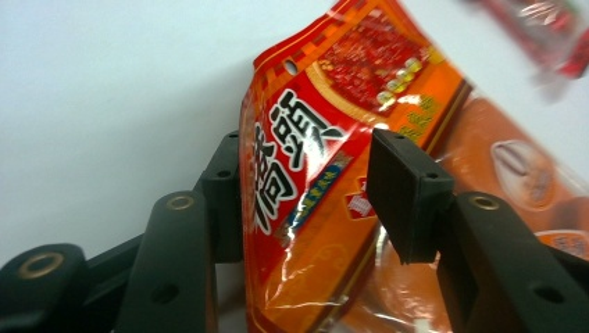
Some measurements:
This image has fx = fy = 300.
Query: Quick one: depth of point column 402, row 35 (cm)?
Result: 17 centimeters.
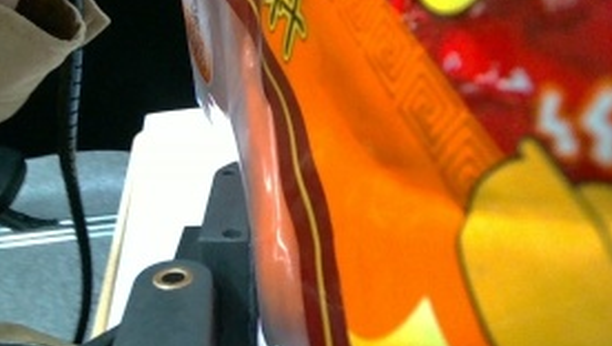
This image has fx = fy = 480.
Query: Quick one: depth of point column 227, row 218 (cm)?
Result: 10 centimeters.
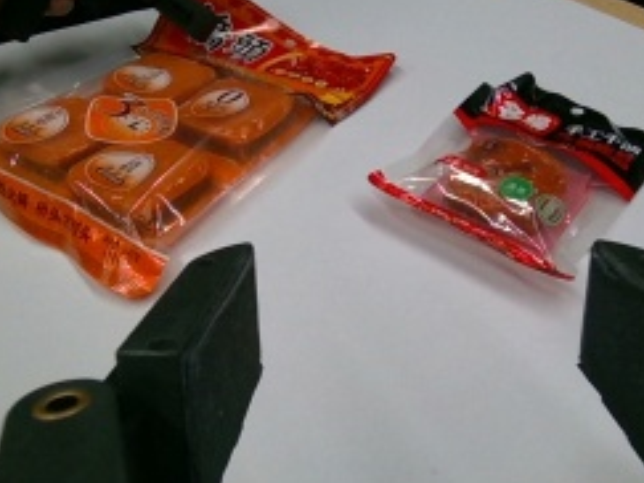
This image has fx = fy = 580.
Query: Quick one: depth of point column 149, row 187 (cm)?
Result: 31 centimeters.
